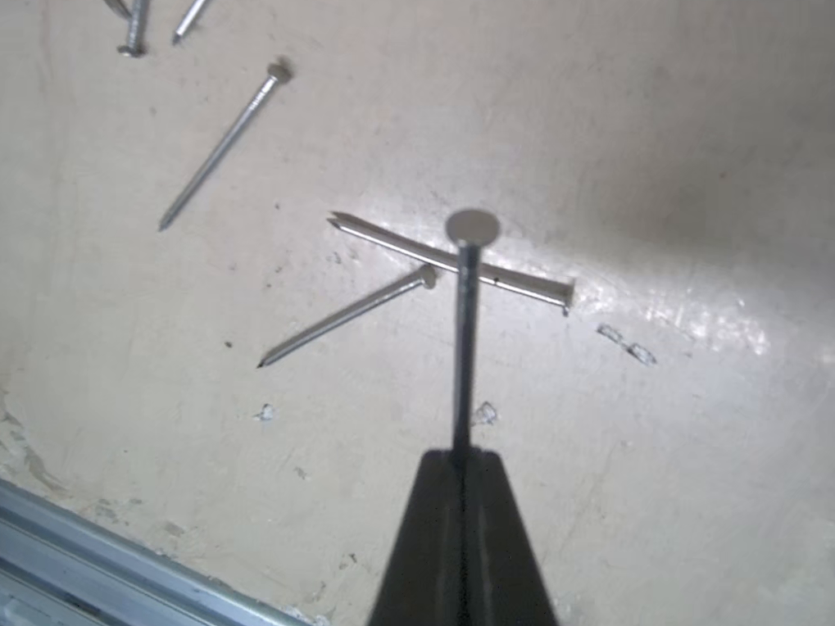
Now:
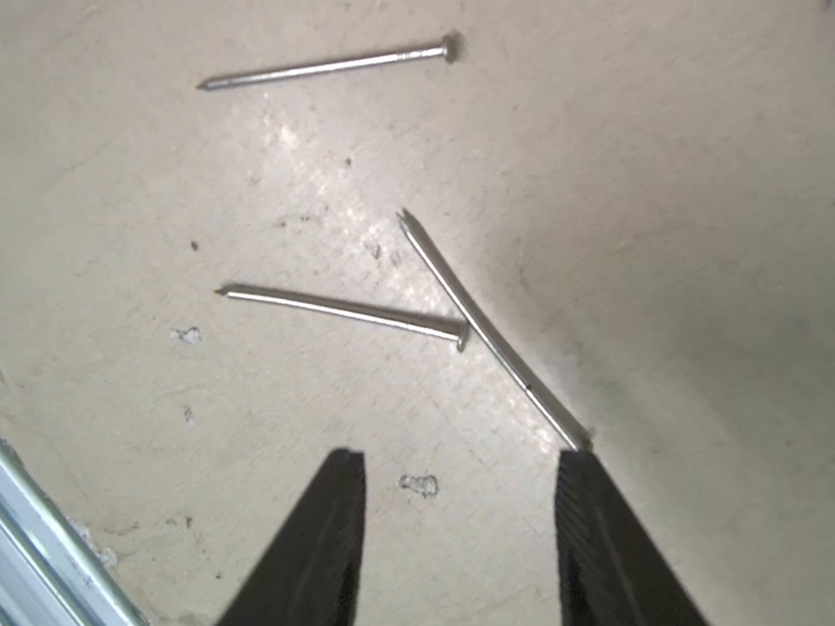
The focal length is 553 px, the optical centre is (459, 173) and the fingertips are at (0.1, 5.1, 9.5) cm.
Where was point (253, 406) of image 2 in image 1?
[337, 436]
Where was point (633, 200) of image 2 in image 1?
[472, 78]
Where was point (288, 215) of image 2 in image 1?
[267, 275]
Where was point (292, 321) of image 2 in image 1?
[319, 352]
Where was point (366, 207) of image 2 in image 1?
[309, 230]
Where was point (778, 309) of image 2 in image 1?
[634, 74]
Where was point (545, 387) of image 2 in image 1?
[513, 272]
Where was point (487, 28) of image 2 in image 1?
[296, 38]
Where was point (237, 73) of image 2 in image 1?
[175, 201]
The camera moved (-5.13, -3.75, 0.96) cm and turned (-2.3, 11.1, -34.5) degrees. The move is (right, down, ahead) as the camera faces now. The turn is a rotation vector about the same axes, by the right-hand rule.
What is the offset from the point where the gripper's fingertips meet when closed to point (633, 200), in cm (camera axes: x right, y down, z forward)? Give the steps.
Same point in image 1: (472, 78)
Lens distortion: small
With the camera's turn undone = (472, 78) rotated by (2.3, -11.1, 34.5) degrees = (429, 49)
Disparity in x = 429 − 633 = -204 px
Pixels from centre = 429 − 459 = -30 px
Depth = (focal length × move right − pixels from centre × move ahead) / disparity = (553 × (-5.13) − (-30) × 0.96) / (-204) = (-2836.89 − (-28.8)) / (-204) = -2808.09 / (-204) = 13.8 cm
Right of the camera = (x − centre x) × depth / focal length = (633 − 459) × 13.8 / 553 = 4.3 cm
Down from the camera = (y − centre y) × depth / focal length = (200 − 173) × 13.8 / 553 = 0.7 cm
From the fingertips = (right, down, depth) − fingertips = (4.3, 0.7, 13.8) − (0.1, 5.1, 9.5) = (4.2, -4.4, 4.3) cm
Would closing now pinch that exact spot? no
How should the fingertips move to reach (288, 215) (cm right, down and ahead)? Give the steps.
Same point in image 1: (267, 275)
Lens distortion: small
With the camera's turn undone = (267, 275) rotated by (2.3, -11.1, 34.5) degrees = (123, 90)
Disparity in x = 123 − 288 = -165 px
Pixels from centre = 123 − 459 = -336 px
Depth = (focal length × move right − pixels from centre × move ahead) / disparity = (553 × (-5.13) − (-336) × 0.96) / (-165) = (-2836.89 − (-322.56)) / (-165) = -2514.33 / (-165) = 15.2 cm
Right of the camera = (x − centre x) × depth / focal length = (288 − 459) × 15.2 / 553 = -4.7 cm
Down from the camera = (y − centre y) × depth / focal length = (215 − 173) × 15.2 / 553 = 1.2 cm
From the fingertips = (right, down, depth) − fingertips = (-4.7, 1.2, 15.2) − (0.1, 5.1, 9.5) = (-4.8, -3.9, 5.7) cm
Would closing now pinch that exact spot? no
